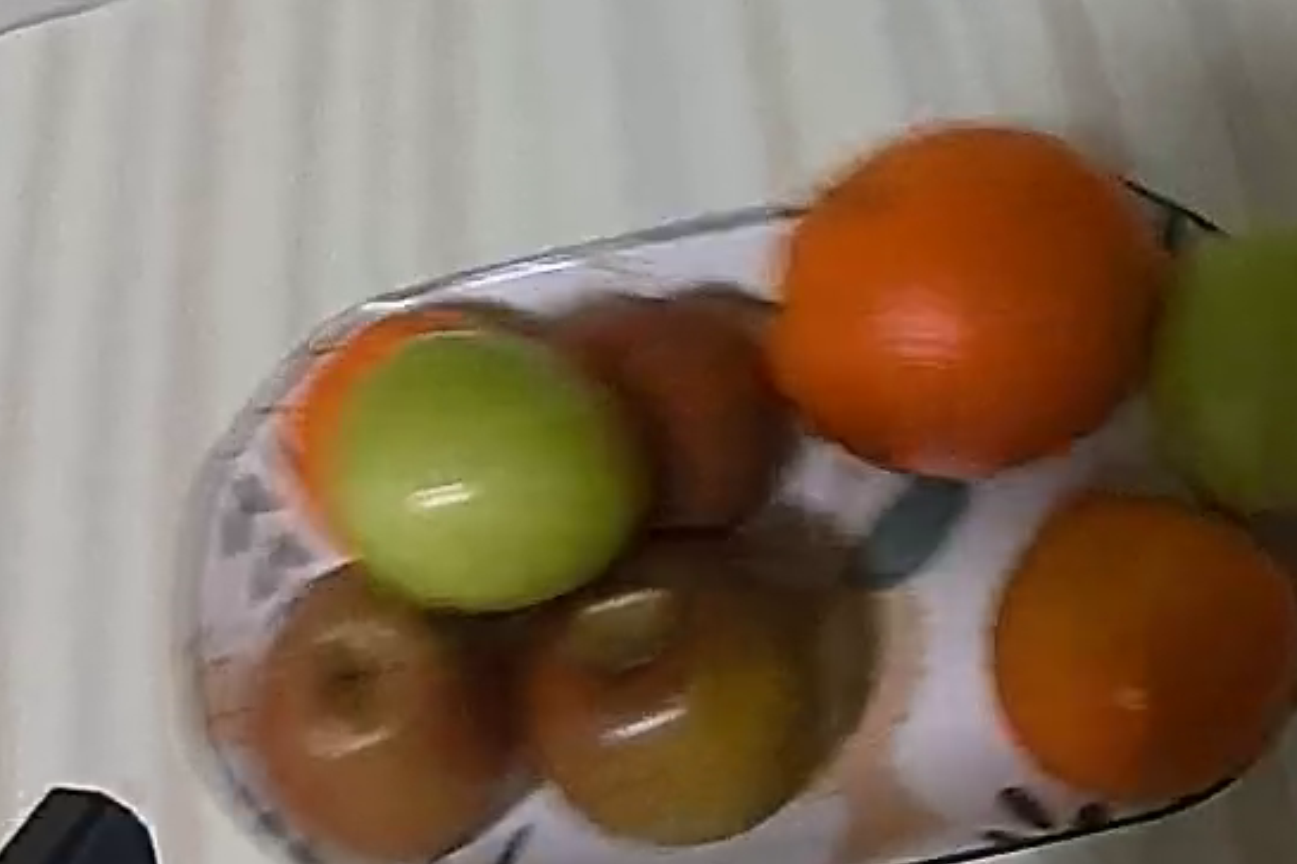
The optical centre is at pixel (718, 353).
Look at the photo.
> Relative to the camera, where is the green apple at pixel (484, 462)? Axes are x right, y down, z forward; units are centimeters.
(-4.6, 1.5, 26.5)
